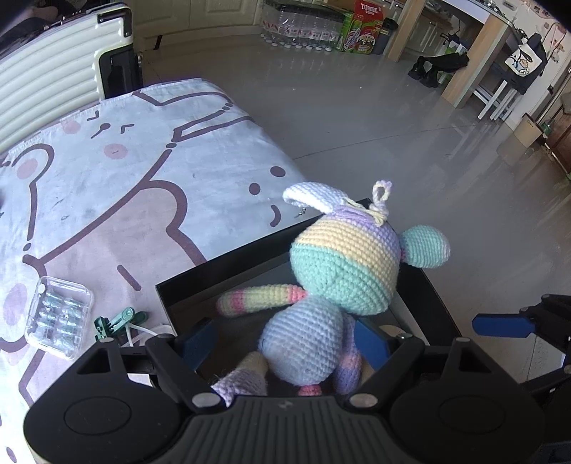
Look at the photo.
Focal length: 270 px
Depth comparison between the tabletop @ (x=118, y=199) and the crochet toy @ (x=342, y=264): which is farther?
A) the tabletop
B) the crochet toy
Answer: A
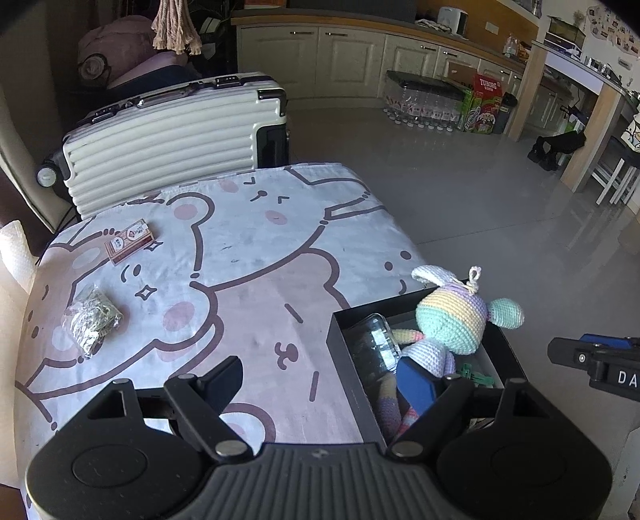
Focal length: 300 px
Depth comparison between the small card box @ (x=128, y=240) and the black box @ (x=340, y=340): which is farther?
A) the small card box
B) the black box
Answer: A
